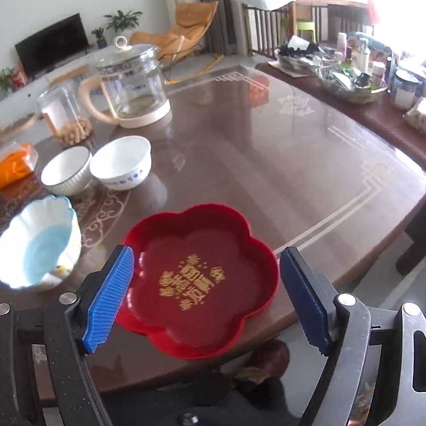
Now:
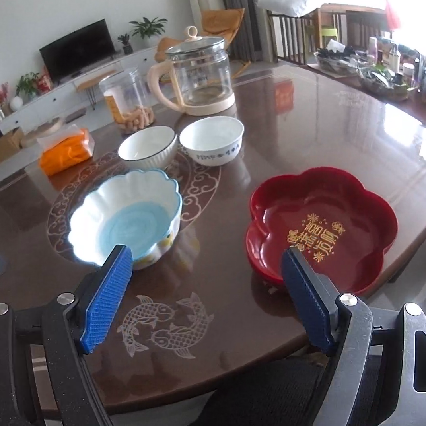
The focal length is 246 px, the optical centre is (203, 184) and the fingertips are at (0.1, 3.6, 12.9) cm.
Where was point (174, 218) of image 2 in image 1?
[64, 250]
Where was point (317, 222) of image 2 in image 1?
[196, 265]
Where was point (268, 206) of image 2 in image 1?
[147, 243]
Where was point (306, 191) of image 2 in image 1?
[190, 230]
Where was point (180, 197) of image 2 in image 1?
[77, 227]
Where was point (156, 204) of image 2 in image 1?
[65, 229]
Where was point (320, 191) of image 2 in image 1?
[206, 229]
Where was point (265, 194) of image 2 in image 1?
[144, 232]
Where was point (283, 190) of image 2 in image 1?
[163, 228]
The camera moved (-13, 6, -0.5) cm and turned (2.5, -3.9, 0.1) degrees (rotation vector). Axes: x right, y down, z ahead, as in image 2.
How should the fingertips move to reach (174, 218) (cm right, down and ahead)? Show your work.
Match in image 1: (64, 250)
Lens distortion: too large to triangulate
Estimated depth: about 29.1 cm
Right of the camera = (x - centre x) * depth / focal length = (174 - 203) * 29.1 / 246 = -3.4 cm
Down from the camera = (y - centre y) * depth / focal length = (218 - 184) * 29.1 / 246 = 4.0 cm
Offset = (right, down, depth) - fingertips = (-3.4, 4.0, 29.1) - (0.1, 3.6, 12.9) = (-3.5, 0.4, 16.2) cm
If I closed now, would that point be between the fingertips? no
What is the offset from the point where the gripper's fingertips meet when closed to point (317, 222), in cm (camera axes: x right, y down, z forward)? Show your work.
Match in image 1: (196, 265)
Lens distortion: too large to triangulate
Estimated depth: about 27.7 cm
Right of the camera: about 14.0 cm
Down from the camera: about 4.6 cm
Offset = (right, down, depth) - fingertips = (14.0, 4.6, 27.7) - (0.1, 3.6, 12.9) = (13.9, 1.0, 14.8) cm
If I closed now, would that point be between the fingertips? no
